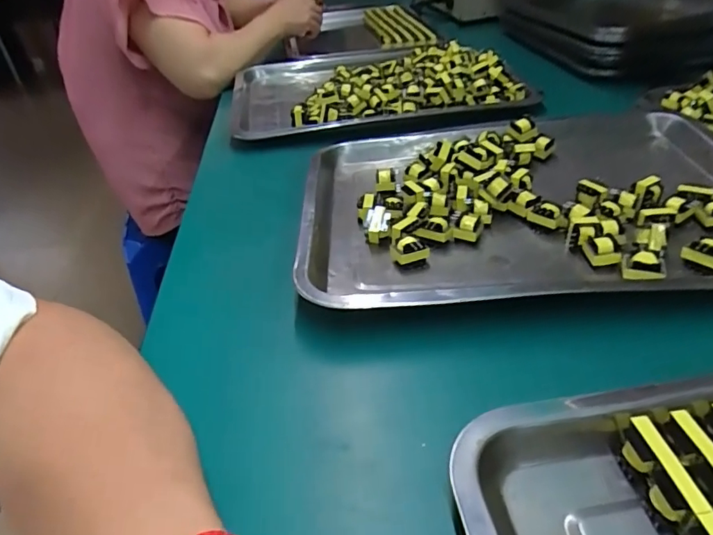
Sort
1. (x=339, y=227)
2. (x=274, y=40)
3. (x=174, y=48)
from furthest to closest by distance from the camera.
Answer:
1. (x=274, y=40)
2. (x=174, y=48)
3. (x=339, y=227)

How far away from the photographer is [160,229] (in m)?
1.03

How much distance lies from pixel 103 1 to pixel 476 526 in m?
0.96

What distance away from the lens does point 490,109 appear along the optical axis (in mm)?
619

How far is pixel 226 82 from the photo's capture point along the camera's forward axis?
81.2 cm

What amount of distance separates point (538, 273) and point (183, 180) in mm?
764

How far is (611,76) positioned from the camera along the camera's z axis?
0.67 metres

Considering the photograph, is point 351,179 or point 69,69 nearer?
point 351,179

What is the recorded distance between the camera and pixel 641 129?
52.3 cm

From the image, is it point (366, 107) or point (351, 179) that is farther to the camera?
point (366, 107)

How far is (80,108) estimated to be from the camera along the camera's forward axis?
1.00 metres

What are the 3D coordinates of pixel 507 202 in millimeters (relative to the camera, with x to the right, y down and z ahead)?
(129, -55, 436)

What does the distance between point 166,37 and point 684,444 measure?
0.80 meters

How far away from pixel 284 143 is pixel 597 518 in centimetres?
49.7

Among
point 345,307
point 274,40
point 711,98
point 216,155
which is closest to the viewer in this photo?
point 345,307

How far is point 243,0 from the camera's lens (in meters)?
1.20

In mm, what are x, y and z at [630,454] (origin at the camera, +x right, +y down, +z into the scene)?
(130, 89, 244)

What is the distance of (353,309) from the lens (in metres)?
0.33

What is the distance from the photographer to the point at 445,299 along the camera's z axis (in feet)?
1.07

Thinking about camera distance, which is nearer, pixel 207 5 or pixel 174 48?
pixel 174 48

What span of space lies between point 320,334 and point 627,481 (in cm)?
19.2

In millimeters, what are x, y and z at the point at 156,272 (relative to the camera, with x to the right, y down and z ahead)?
(-440, 11, 1125)

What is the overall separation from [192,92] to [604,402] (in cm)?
78.6
